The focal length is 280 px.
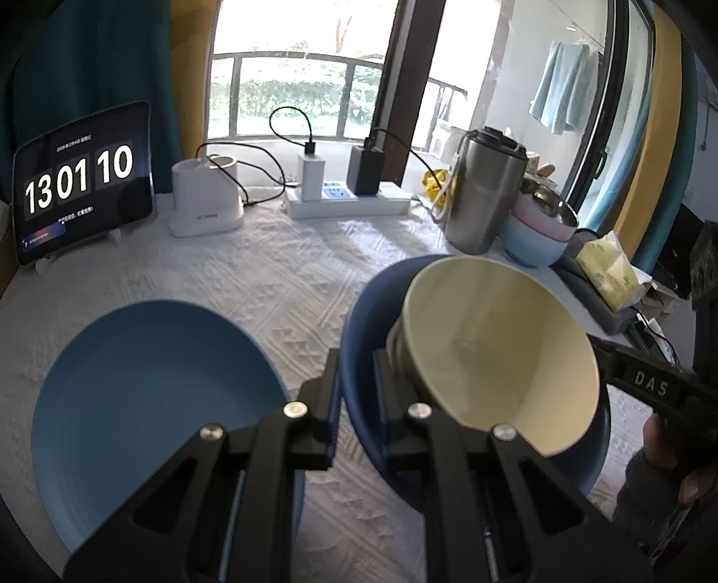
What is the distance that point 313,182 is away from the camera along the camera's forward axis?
327 mm

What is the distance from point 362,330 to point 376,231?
248 millimetres

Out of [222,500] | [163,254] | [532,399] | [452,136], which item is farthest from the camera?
[452,136]

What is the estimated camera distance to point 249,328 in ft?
0.682

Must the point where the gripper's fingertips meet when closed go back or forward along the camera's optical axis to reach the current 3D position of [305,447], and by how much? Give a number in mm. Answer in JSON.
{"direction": "back", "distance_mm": 64}

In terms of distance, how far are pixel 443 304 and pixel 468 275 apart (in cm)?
2.4

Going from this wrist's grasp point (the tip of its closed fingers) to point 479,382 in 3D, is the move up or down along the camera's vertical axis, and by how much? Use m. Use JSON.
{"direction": "down", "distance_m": 0.024}

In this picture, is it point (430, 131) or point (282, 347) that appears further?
point (430, 131)

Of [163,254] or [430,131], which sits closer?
[163,254]

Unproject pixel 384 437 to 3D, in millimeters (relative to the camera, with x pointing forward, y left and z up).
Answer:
(72, -8, -44)

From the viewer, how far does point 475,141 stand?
271 millimetres

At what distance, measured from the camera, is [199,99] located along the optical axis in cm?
26.4

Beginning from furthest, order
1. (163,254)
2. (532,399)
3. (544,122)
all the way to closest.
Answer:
(544,122) → (163,254) → (532,399)

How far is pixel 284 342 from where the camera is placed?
20.5cm

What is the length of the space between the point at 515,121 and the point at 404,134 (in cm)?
220.4

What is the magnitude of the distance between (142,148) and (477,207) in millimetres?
449

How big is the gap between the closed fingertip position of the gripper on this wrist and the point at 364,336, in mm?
12

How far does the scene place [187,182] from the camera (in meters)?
0.277

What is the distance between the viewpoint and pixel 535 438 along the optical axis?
104 millimetres

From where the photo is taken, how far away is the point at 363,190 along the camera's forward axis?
1.227 feet

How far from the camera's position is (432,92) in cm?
171.7

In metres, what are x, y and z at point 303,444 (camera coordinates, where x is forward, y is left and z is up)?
(0.068, 0.015, -0.044)

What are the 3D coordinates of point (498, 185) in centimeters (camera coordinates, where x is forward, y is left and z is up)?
(28.5, -17.2, 12.6)

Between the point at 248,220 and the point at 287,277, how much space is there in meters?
0.126

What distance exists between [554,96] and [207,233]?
78.97 inches

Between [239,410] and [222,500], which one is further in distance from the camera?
[239,410]

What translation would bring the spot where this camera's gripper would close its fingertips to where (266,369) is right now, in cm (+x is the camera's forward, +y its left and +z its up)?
(0.3, 4.7, -0.7)
